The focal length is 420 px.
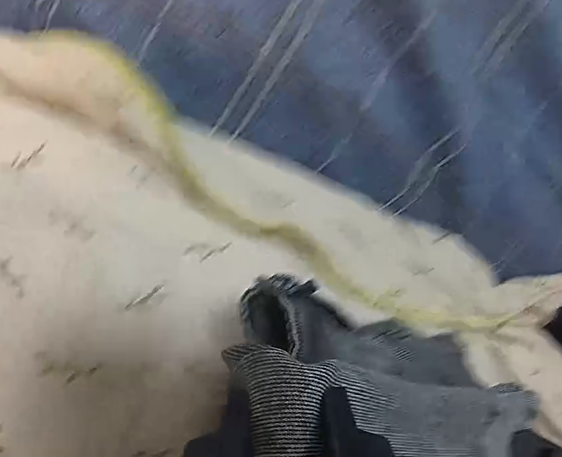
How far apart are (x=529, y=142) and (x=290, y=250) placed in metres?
0.220

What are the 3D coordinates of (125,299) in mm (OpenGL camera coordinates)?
(-67, -29, -170)

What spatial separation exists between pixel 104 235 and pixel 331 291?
133mm

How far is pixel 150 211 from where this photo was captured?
0.664ft

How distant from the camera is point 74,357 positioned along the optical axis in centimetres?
14.0

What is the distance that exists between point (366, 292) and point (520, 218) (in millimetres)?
173

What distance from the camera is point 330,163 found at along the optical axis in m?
0.273

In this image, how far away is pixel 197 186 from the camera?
224 millimetres

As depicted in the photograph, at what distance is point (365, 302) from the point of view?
26.0cm

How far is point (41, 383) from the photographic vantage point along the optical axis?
12.5 cm

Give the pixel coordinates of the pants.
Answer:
(390, 370)

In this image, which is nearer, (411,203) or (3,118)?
(3,118)

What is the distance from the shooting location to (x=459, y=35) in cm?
24.6

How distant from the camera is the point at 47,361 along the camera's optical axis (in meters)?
0.132

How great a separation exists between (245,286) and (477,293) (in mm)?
219

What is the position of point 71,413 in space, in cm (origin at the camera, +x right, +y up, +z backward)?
(-7.5, -6.3, -12.5)

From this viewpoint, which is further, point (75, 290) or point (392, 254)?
point (392, 254)

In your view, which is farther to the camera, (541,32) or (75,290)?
(541,32)
